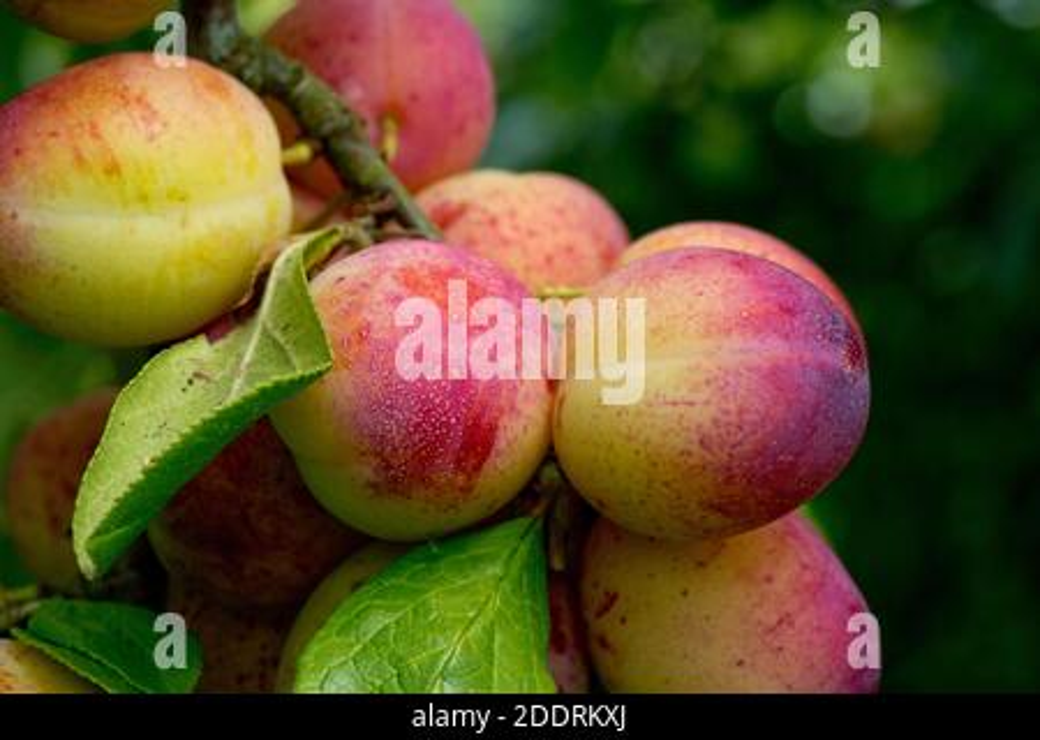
At full length, the green leaf seen at (197, 405) measures close to six centimetres.
The green leaf seen at (197, 405) sits thirty-four centimetres from the camera.
Looking through the camera, the red and yellow plum seen at (717, 398) is about thirty-five centimetres away.
The estimated width of the red and yellow plum seen at (717, 398) is four centimetres.
